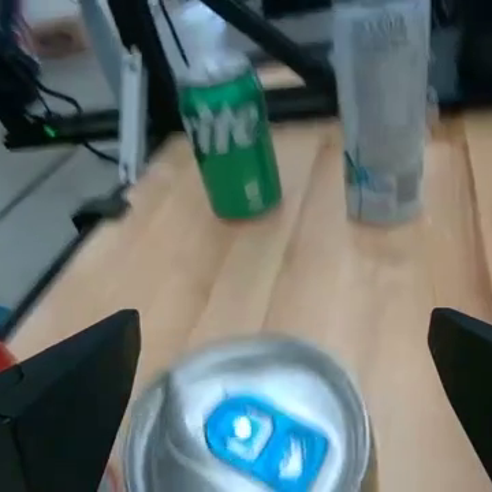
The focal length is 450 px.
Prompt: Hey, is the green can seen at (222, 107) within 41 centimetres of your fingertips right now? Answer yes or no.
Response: yes

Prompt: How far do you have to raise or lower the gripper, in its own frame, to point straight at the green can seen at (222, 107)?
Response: 3.8 centimetres up

